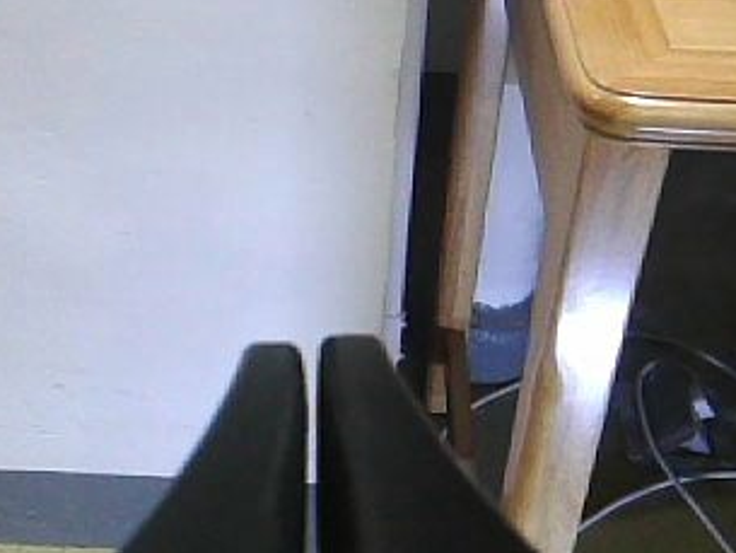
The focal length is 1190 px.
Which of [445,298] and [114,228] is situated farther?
[445,298]

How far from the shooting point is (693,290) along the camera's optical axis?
1532 millimetres

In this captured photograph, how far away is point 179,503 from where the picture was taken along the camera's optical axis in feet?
0.289

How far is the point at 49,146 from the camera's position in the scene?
87.3cm

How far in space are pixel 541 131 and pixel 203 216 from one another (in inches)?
14.76

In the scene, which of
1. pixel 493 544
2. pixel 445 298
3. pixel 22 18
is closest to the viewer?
pixel 493 544

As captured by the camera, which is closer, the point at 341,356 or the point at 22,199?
the point at 341,356

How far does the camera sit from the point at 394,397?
10.5 cm

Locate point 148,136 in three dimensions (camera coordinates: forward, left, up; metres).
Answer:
(0.868, 0.161, 0.102)

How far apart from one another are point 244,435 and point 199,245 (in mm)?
850

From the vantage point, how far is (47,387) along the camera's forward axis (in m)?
1.047

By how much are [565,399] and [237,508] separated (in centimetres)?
58.1

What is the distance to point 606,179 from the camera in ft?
1.793

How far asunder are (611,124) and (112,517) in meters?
0.795

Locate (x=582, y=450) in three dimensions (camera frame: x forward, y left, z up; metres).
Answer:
(0.683, -0.117, -0.094)

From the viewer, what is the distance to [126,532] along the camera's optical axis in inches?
46.24

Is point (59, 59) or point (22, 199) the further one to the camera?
point (22, 199)

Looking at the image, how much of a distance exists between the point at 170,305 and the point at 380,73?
0.922 feet

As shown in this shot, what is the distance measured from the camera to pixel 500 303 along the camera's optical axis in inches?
52.17

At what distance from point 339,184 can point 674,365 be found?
0.677 m

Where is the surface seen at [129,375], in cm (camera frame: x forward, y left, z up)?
(103.7, 20.5, -8.4)

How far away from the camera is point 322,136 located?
0.868 meters

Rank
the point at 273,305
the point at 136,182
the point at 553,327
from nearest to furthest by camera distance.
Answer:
the point at 553,327 → the point at 136,182 → the point at 273,305
